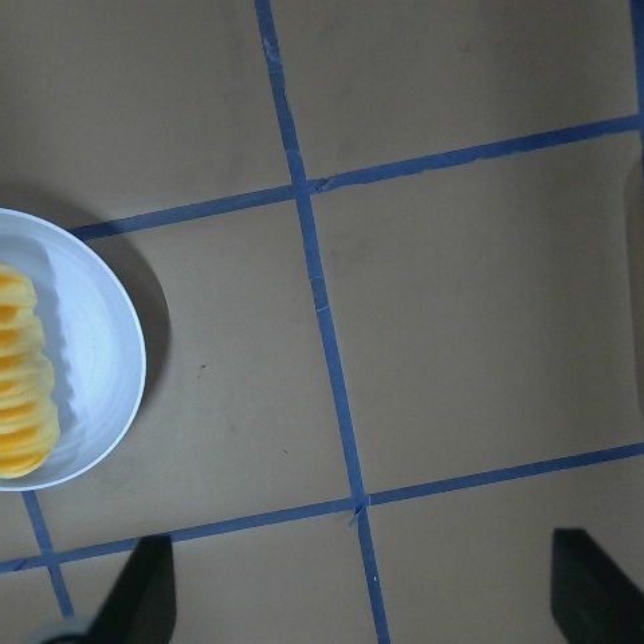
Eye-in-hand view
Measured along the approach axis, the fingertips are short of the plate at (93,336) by 11.3 inches.
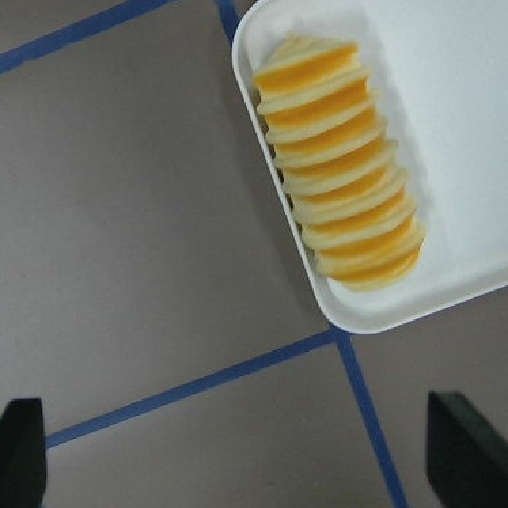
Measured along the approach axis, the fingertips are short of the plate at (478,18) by 8.4 inches.
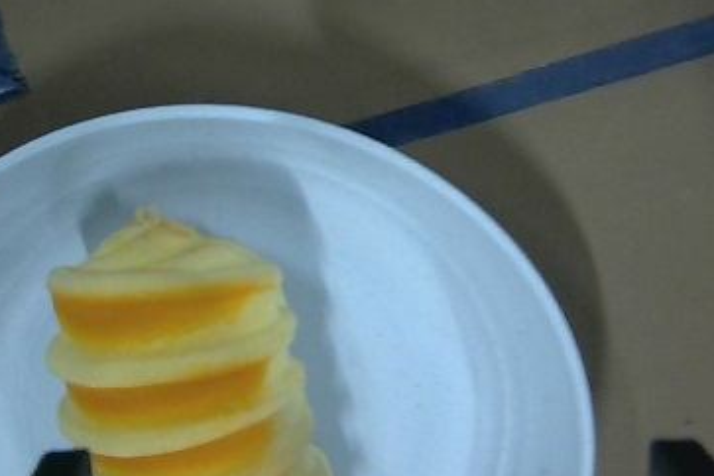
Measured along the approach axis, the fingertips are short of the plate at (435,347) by 3.8 inches.
